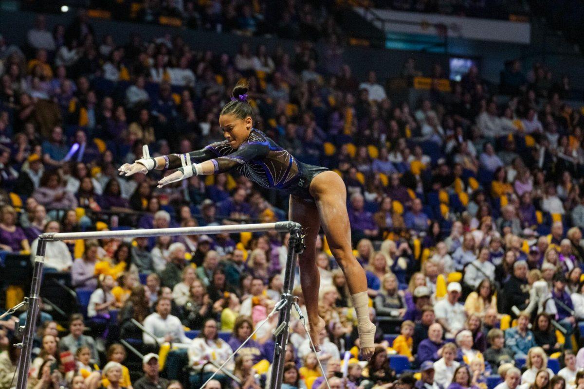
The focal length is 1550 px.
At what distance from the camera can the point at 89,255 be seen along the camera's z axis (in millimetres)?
16692

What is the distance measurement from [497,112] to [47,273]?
50.5 feet

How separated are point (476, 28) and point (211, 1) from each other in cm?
764

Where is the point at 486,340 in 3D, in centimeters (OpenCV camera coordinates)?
(231, 173, 1838)

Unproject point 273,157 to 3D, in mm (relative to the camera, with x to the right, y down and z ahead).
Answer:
(-117, -236, 9953)

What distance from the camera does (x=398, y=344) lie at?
57.2ft

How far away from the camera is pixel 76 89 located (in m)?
23.1

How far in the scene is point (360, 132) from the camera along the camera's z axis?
2696 centimetres

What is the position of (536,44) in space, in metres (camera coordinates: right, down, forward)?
(5.53, -3.39, 35.10)

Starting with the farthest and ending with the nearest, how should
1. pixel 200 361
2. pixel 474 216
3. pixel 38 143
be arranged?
pixel 474 216
pixel 38 143
pixel 200 361

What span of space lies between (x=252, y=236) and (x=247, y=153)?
10.5m

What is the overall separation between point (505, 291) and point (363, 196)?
4.45 meters

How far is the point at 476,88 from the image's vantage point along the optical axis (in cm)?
3093

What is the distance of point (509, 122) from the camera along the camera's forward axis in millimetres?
29690

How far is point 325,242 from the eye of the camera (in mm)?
20273

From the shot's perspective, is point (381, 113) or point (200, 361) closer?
point (200, 361)

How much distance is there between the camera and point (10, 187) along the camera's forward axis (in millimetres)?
19356

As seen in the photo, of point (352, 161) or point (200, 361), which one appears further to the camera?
point (352, 161)

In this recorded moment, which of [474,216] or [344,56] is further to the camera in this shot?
[344,56]

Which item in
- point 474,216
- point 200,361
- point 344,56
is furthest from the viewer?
point 344,56

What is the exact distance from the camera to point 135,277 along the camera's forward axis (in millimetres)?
16283

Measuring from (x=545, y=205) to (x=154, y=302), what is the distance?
11930 millimetres

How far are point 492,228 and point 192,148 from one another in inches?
183
